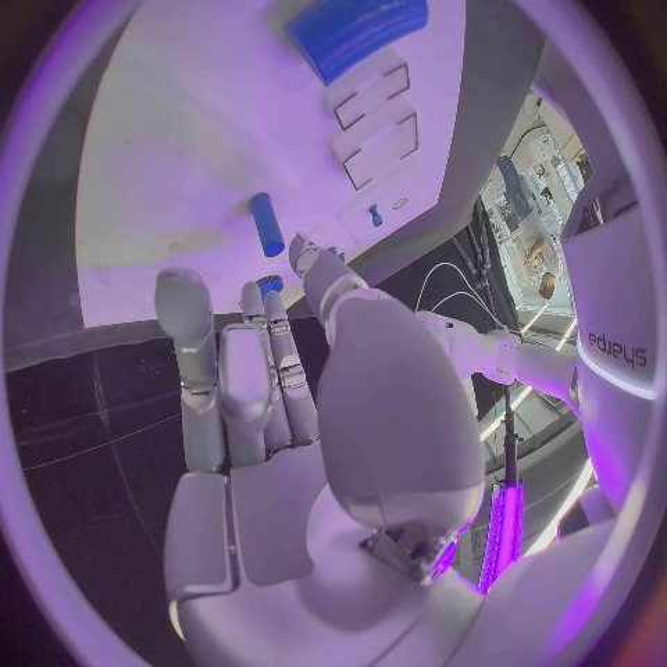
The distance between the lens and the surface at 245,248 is 18 cm.
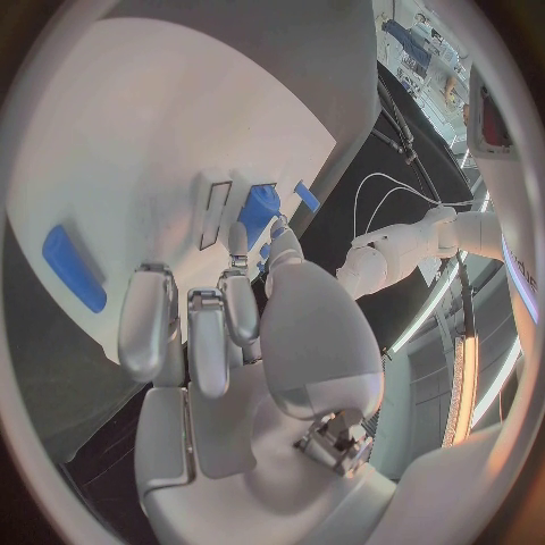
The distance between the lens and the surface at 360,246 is 30 cm.
